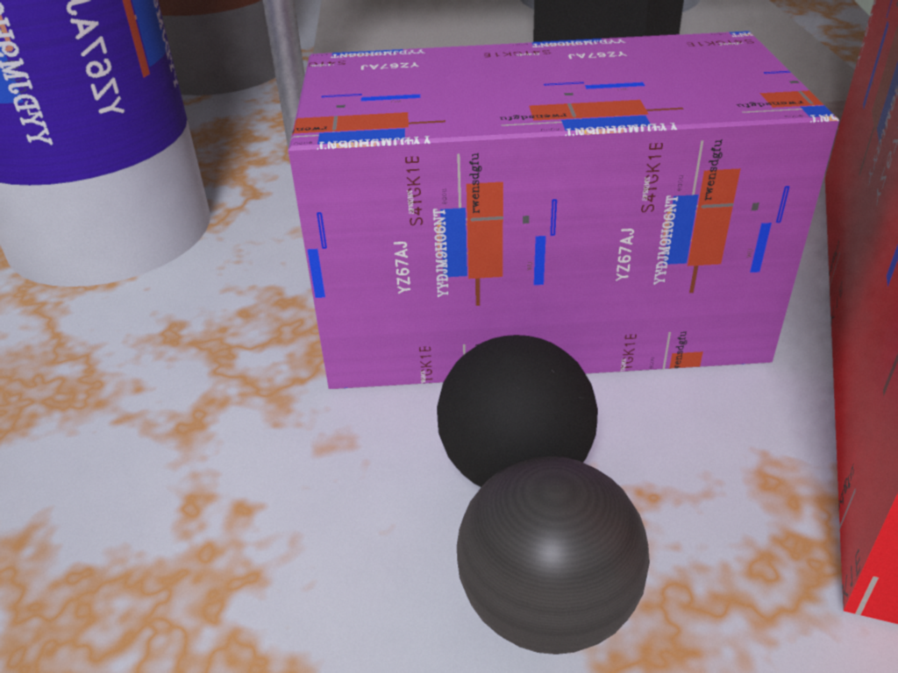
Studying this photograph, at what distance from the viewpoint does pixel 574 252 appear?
8.59 inches

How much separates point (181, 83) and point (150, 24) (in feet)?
0.533

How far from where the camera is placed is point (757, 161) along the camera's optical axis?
0.204 m

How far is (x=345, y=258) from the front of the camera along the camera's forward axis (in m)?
0.216

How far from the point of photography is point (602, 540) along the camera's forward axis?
6.13 inches

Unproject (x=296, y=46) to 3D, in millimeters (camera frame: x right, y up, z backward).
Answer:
(-61, 116, -329)

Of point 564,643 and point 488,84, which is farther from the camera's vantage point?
point 488,84

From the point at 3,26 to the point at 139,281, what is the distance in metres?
0.091

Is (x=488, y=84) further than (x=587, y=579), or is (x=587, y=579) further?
(x=488, y=84)

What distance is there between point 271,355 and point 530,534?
0.422 feet

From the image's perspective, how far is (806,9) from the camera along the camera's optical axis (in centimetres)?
49.8

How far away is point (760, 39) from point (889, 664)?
34.5 cm

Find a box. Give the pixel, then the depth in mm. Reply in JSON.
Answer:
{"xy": [554, 201], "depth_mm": 208}

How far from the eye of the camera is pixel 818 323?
0.261 metres

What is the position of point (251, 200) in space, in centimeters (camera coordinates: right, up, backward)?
(-8.1, 5.6, -33.6)

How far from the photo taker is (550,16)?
0.401 metres

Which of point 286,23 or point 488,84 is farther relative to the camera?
point 286,23

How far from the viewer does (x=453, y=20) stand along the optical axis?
1.534 feet
